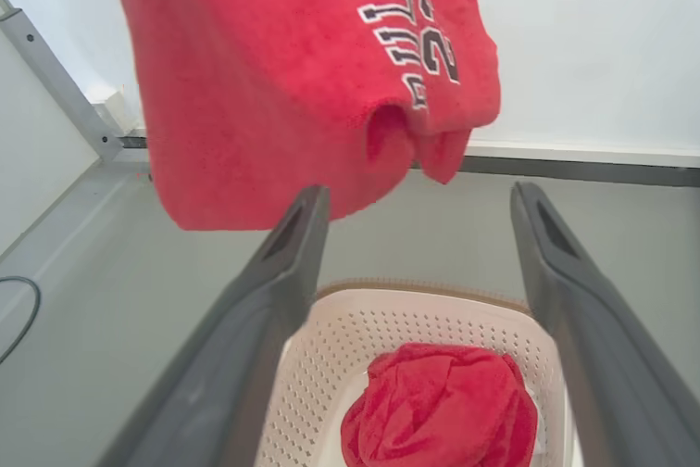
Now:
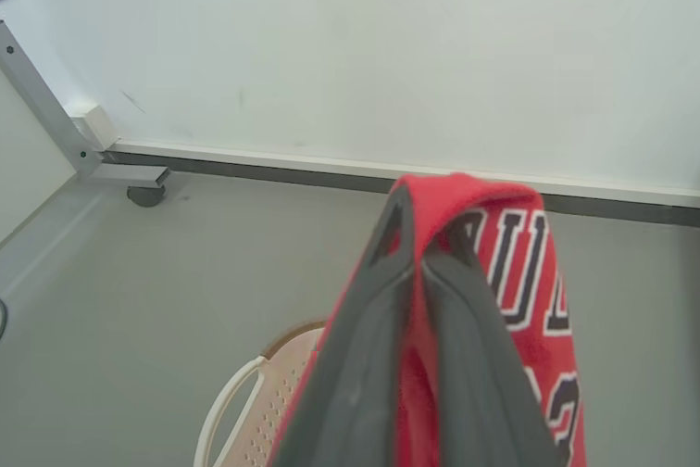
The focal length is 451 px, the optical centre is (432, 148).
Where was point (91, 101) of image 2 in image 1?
[110, 87]
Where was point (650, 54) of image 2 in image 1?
[662, 13]
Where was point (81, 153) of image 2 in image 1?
[103, 138]
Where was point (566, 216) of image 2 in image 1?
[581, 182]
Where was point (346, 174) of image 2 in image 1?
hidden
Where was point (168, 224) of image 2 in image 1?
hidden
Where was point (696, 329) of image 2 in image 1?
out of view
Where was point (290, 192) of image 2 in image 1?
hidden
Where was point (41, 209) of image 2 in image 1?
[67, 194]
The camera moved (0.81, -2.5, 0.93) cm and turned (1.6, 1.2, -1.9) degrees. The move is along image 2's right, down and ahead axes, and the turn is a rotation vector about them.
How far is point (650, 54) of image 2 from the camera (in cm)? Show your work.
In image 1: (662, 13)
Lens distortion: small
Corrected for the turn = (662, 13) rotated by (-1.6, -1.2, 1.9) degrees = (653, 35)
Shift in y = 35 - 54 = -19 px
Pixels from centre = 35 - 148 = -113 px
Depth = (focal length · move down - pixels from centre · move ahead) / shift = (451 · (-2.5) - (-113) · 0.93) / (-19) = (-1127.5 - (-105.09)) / (-19) = -1022.41 / (-19) = 53.8 cm
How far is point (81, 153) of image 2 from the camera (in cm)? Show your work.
In image 1: (103, 138)
Lens distortion: small
Corrected for the turn = (103, 138) rotated by (-1.6, -1.2, 1.9) degrees = (89, 139)
Shift in y = 139 - 153 = -14 px
Pixels from centre = 139 - 148 = -9 px
Depth = (focal length · move down - pixels from centre · move ahead) / shift = (451 · (-2.5) - (-9) · 0.93) / (-14) = (-1127.5 - (-8.37)) / (-14) = -1119.13 / (-14) = 79.9 cm
